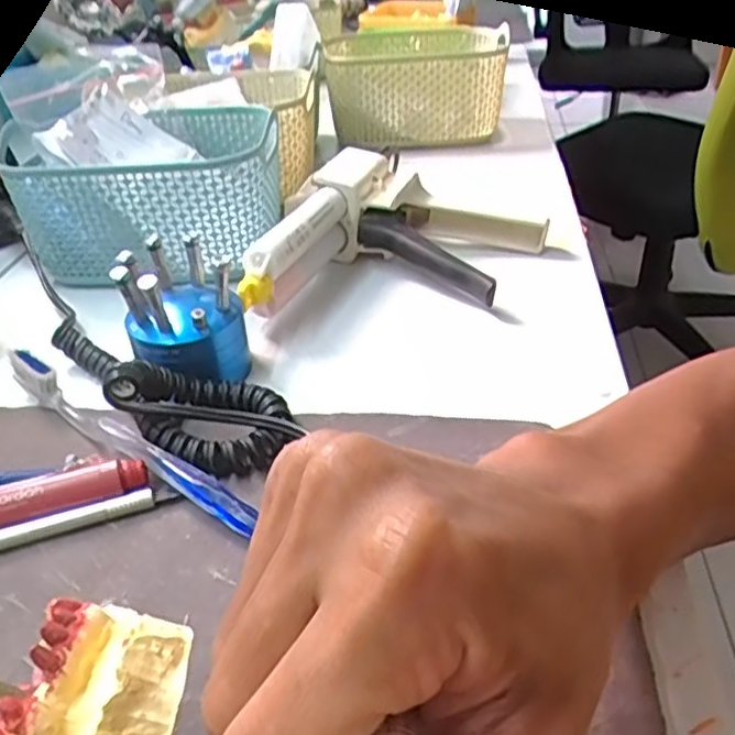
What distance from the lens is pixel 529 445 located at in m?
0.22

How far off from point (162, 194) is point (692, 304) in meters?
1.43

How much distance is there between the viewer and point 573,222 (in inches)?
21.36

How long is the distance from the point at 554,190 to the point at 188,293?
34.4 cm

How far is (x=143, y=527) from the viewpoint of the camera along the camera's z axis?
301 millimetres

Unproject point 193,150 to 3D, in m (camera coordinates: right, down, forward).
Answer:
(-0.122, -0.152, 0.517)

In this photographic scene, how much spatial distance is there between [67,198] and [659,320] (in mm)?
1400

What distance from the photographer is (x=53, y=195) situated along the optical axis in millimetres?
439

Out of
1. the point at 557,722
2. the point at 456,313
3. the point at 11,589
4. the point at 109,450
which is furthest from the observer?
the point at 456,313

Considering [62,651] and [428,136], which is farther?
[428,136]

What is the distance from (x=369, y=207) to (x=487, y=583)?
14.47 inches

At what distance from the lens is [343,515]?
140 mm

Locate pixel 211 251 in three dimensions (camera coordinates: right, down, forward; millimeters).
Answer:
(-96, -72, 457)

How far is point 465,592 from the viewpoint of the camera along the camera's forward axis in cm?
12.6

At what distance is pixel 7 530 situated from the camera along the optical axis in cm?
29.4

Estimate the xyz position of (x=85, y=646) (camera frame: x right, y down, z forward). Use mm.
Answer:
(-64, 63, 168)

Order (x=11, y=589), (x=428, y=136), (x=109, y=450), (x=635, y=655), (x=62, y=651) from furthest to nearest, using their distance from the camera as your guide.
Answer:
(x=428, y=136) → (x=109, y=450) → (x=11, y=589) → (x=635, y=655) → (x=62, y=651)

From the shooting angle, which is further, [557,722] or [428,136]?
[428,136]

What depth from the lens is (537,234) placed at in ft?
1.58

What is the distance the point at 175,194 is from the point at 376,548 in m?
0.35

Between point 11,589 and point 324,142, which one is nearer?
point 11,589

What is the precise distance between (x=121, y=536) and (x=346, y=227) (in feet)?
0.83

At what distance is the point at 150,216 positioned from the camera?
1.455 feet
